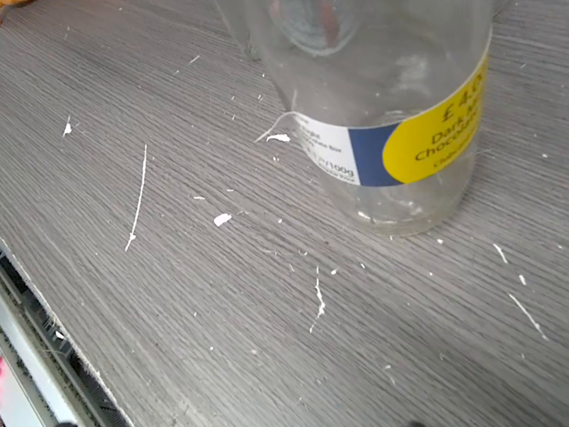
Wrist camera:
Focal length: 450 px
Query: Depth to the spot at x=314, y=328, please. Measure in cm. Number only.
Result: 22.4
Query: Tell me whether the label at x=412, y=142 is closer to the camera than the spot at x=171, y=424.
Result: yep
Query: Give me the depth of the spot at x=241, y=313. Measure in cm. Number only.
Result: 24.0
Query: Distance from the label at x=412, y=142 to the spot at x=47, y=394? Measure in cm. Number only.
Result: 25.4
Query: Find the depth of the spot at x=534, y=28. Measure in cm. Number only.
Result: 23.9
Query: In three-dimensional space, how far apart are the spot at x=534, y=28 and the spot at x=241, y=313? Measure in cm. Number only.
Result: 20.6
Query: At what distance from the camera does the spot at x=47, y=394 appear? Measure in cm. Number only.
Result: 26.7
Query: Based on this photo, what's the distance between the spot at x=314, y=328 and the spot at x=518, y=338? Measure in cm. Number only.
Result: 8.6
